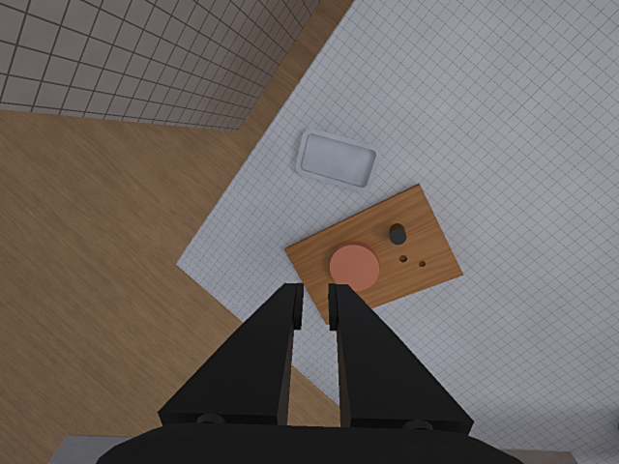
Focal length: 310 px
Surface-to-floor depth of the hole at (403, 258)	0.7 cm
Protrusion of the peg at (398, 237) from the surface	2.4 cm
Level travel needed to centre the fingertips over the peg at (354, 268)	7.4 cm
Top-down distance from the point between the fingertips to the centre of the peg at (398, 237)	5.1 cm
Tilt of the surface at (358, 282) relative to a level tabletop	0°
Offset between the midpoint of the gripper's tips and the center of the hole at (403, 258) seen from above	7.9 cm
